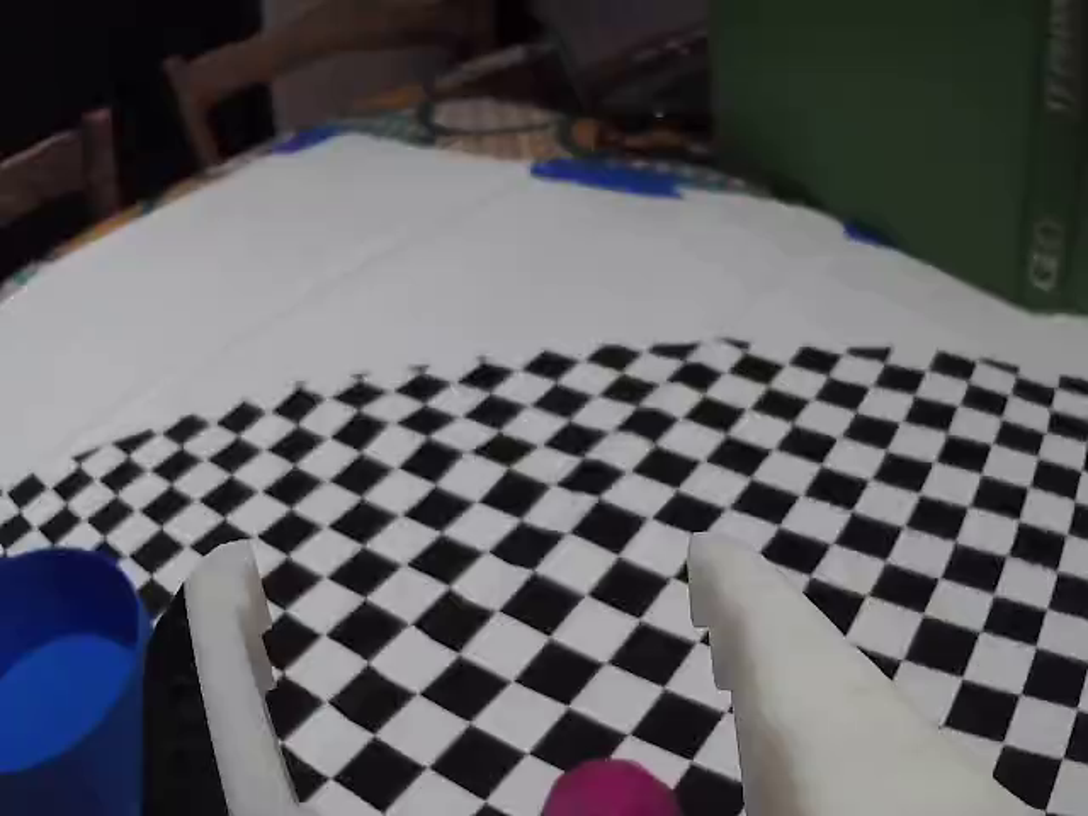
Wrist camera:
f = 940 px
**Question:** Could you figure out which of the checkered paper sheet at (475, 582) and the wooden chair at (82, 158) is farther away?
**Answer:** wooden chair

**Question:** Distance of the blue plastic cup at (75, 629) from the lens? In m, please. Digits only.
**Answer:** 0.272

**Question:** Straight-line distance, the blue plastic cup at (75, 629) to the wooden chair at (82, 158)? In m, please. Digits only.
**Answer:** 0.498

